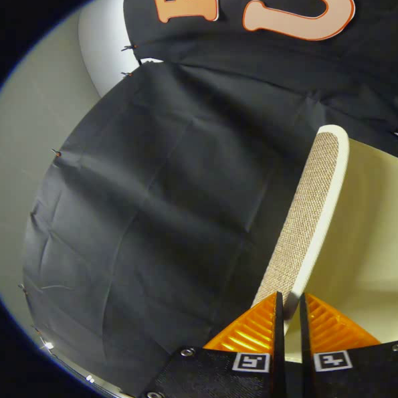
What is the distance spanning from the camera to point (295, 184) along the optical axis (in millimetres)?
656

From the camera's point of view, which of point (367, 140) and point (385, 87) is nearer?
point (385, 87)

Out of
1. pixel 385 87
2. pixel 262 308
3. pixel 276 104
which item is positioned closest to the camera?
pixel 262 308

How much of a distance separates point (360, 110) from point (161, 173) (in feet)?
2.508

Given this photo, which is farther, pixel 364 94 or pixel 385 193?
pixel 364 94

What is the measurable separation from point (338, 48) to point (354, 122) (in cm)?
34.4

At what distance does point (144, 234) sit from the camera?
2.308ft

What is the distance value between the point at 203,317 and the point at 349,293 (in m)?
0.577

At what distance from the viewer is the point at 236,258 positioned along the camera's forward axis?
0.626 metres

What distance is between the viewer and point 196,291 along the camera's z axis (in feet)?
2.025

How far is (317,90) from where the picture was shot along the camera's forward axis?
63.3 cm

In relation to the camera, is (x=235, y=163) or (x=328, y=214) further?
(x=235, y=163)

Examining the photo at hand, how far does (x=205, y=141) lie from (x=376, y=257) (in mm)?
721

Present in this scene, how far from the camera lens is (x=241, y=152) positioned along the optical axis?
2.373 ft

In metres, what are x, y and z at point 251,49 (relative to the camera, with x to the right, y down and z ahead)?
(0.120, -0.644, 0.631)

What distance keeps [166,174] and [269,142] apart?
0.381m

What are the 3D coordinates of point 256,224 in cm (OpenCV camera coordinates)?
(17.2, 9.1, 64.4)

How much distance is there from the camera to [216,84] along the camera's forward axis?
0.845 m

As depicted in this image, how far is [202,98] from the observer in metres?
0.836

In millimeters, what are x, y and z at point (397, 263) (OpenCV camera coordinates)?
(160, 66, 120)

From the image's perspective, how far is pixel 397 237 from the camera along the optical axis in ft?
0.400

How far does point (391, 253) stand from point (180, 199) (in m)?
0.634

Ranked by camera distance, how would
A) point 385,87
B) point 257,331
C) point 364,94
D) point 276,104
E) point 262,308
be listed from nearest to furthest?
1. point 257,331
2. point 262,308
3. point 385,87
4. point 364,94
5. point 276,104
